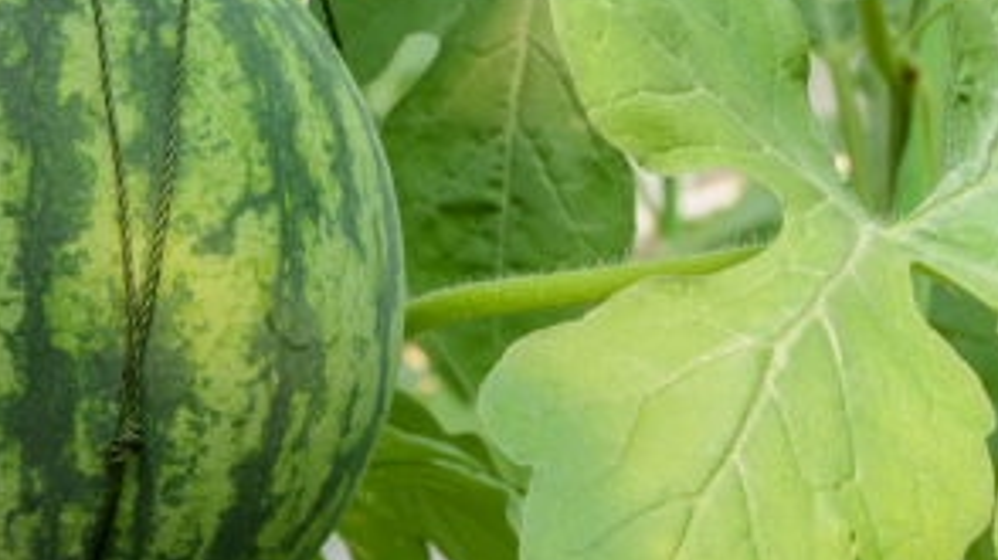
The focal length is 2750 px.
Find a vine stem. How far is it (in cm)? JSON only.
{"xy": [555, 290], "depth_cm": 75.1}
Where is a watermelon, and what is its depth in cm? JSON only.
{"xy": [49, 293], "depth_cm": 63.2}
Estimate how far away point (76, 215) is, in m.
0.64
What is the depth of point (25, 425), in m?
0.63
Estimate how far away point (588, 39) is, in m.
0.74
